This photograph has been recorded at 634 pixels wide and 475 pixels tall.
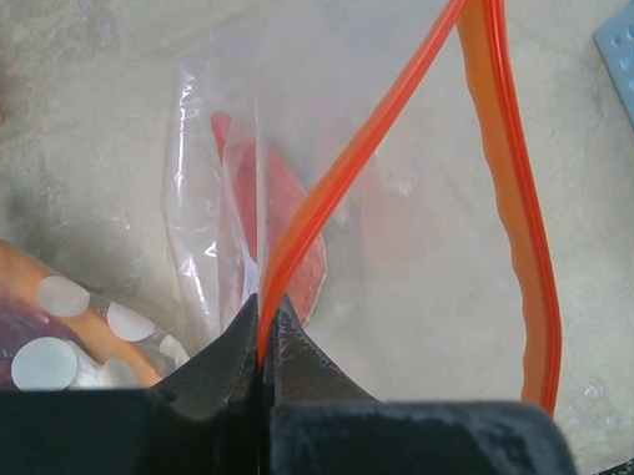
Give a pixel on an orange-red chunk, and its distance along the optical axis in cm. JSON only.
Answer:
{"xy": [271, 216], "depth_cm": 32.8}

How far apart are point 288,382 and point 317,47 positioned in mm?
291

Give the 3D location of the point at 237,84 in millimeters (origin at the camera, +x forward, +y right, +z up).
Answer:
(330, -55, 106)

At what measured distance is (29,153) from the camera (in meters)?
0.33

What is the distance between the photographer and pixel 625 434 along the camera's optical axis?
1.121 feet

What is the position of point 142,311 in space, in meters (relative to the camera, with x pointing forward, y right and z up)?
(0.336, -0.122, -0.051)

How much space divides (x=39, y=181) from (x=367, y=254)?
0.24 metres

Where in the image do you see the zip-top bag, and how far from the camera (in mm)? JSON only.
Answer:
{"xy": [414, 205], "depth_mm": 334}

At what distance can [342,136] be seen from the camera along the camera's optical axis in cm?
33.2

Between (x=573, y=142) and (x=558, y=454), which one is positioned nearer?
(x=558, y=454)

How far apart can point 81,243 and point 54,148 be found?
70 millimetres

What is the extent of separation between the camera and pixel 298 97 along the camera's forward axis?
33.0cm

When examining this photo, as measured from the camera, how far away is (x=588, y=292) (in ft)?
1.11

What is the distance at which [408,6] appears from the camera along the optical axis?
32.8 centimetres

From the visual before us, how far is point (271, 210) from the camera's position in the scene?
1.079 feet

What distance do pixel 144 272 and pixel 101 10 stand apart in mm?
186

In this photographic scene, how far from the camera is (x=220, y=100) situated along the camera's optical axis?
0.33 metres

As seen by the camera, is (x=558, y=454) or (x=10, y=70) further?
(x=10, y=70)

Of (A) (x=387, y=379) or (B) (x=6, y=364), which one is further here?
(A) (x=387, y=379)

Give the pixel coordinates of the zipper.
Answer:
[377,130]
